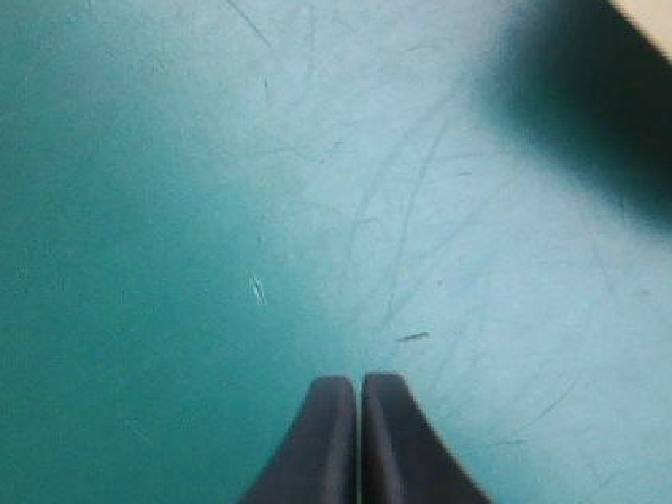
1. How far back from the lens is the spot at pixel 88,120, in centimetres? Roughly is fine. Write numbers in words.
twenty-seven centimetres
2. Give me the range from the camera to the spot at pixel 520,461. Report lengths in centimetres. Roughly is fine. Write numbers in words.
twenty-two centimetres
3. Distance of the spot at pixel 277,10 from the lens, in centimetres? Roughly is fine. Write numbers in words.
twenty-seven centimetres
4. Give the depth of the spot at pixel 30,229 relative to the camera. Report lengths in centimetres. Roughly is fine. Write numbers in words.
twenty-seven centimetres
